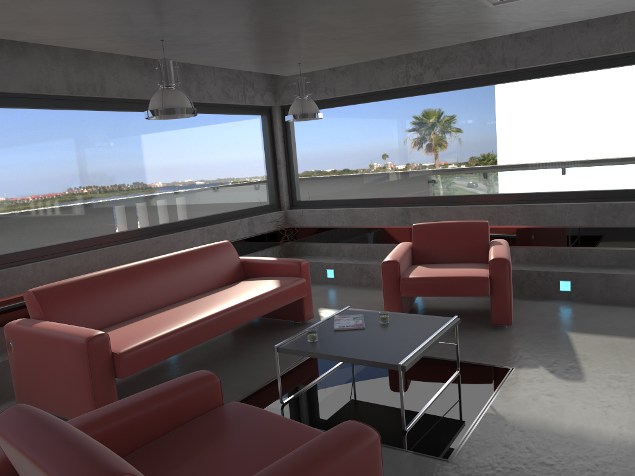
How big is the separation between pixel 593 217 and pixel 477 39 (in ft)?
7.51

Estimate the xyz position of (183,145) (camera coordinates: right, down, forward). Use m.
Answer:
(-1.60, -1.10, 6.54)

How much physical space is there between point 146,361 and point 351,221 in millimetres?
4125

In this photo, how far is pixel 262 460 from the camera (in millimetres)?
2181

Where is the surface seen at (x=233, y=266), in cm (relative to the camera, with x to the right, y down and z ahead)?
(-88, 30, 579)

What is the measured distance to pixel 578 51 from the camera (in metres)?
5.65

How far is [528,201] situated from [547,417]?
3.43m

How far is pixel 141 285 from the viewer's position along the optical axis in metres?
4.82

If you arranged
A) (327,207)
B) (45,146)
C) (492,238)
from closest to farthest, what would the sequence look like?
(45,146)
(492,238)
(327,207)

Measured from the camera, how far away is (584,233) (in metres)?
5.90

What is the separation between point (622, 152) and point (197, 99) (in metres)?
4.74

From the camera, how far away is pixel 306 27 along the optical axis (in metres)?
4.07

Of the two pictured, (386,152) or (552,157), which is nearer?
(552,157)

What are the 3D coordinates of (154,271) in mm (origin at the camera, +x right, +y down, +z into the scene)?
(-1478, 307, 4992)

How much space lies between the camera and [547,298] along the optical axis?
5849 millimetres

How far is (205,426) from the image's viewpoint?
2515 mm

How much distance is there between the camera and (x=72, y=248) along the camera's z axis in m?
5.30

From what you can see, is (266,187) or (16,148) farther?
(266,187)

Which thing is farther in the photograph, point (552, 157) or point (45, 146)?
point (552, 157)

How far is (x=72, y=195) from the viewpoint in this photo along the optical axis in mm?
5349

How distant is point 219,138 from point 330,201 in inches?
69.6

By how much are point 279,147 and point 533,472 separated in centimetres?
589

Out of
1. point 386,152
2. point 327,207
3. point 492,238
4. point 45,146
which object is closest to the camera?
point 45,146
